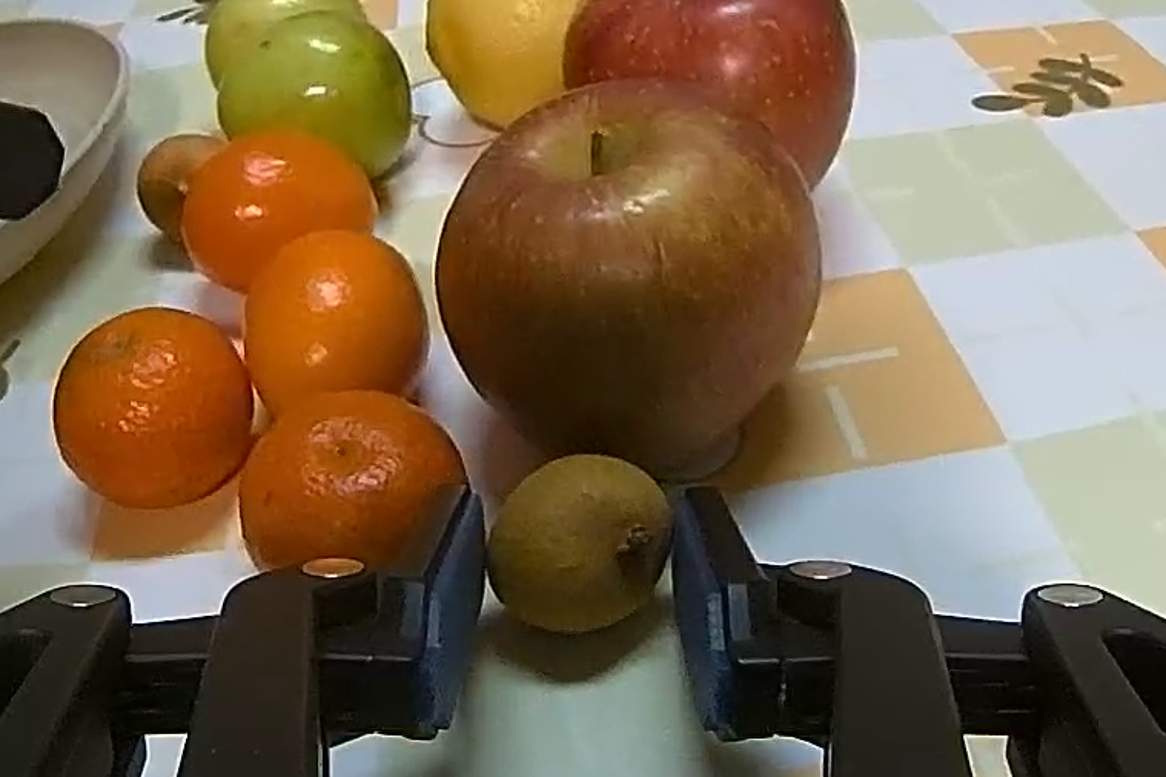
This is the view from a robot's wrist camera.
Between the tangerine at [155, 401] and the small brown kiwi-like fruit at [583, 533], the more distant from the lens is the tangerine.
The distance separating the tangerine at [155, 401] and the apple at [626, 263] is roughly 3 inches.
